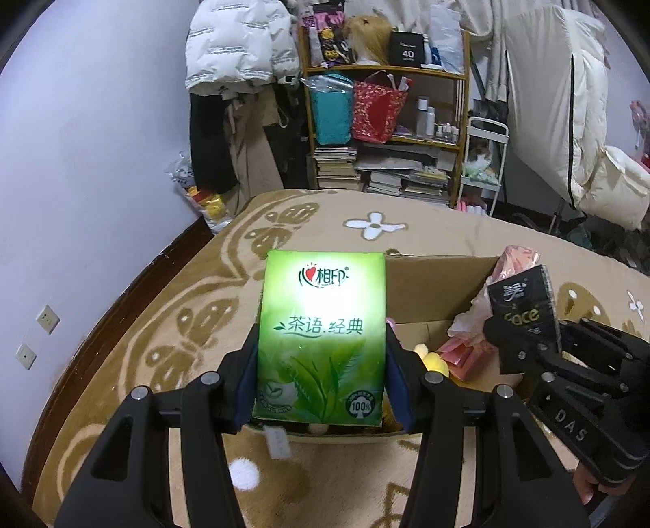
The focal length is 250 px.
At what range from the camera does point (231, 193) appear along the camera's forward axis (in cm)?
108.6

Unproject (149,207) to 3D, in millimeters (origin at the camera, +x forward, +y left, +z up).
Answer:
(918, 779, 260)

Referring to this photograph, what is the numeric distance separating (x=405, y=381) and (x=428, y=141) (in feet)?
3.596

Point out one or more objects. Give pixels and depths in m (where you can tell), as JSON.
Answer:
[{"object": "open cardboard box", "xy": [431, 284], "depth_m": 0.234}, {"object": "green tissue pack", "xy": [321, 337], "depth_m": 0.091}, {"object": "beige blanket", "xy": [163, 325], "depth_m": 0.319}, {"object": "black pack", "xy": [524, 313], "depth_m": 0.114}, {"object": "wooden shelf", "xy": [386, 73], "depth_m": 0.737}, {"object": "wall", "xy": [81, 163]}]

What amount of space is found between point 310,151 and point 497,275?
1067 millimetres

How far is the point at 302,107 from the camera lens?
3.365 feet

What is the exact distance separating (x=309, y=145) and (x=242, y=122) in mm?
338

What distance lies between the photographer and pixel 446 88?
34.58 inches

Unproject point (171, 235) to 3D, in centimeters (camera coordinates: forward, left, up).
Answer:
(109.3, 75.2, 14.8)

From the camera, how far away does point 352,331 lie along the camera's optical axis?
9.2 centimetres

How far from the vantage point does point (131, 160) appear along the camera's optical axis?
0.758 metres

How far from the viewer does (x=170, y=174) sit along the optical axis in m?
0.920

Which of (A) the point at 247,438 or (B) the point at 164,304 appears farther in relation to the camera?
(B) the point at 164,304

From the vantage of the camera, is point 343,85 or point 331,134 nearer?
point 343,85

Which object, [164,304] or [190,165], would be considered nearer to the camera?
[164,304]

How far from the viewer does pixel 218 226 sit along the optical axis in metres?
1.162

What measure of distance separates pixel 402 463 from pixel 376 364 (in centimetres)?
18.2

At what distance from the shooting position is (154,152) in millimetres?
849
